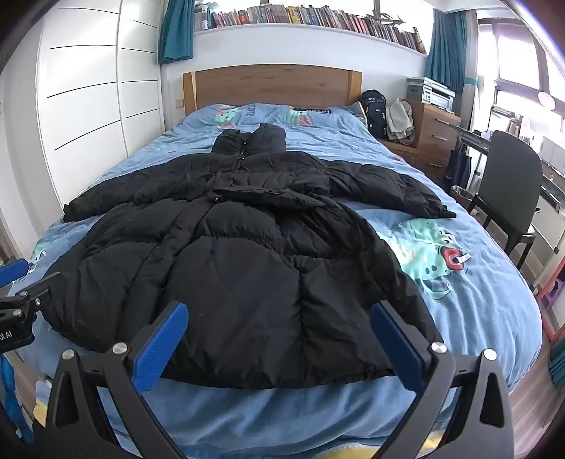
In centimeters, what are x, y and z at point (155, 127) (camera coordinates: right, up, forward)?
(-109.8, 97.1, 152.4)

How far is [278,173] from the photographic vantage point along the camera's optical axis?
0.50 metres

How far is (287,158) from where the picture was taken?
593mm

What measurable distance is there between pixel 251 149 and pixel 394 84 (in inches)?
69.38

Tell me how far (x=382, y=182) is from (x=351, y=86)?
154.9 centimetres

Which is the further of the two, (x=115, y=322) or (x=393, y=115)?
(x=393, y=115)

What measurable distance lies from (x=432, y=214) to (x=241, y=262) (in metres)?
0.47

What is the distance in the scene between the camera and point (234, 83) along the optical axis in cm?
145.8

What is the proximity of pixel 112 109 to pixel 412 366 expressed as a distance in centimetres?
165.1

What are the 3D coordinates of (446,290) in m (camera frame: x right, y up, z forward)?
(0.295, -0.093, 0.294)

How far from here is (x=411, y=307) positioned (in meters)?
0.20

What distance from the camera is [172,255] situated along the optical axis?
0.800 ft

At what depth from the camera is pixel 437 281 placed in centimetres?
31.0

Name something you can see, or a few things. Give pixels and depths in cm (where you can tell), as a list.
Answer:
- black backpack [374, 109]: 143.1 cm
- dark chair [509, 190]

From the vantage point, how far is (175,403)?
17.2cm

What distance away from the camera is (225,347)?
165 millimetres

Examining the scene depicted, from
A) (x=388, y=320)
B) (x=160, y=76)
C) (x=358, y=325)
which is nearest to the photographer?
(x=388, y=320)

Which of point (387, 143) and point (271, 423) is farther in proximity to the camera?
point (387, 143)
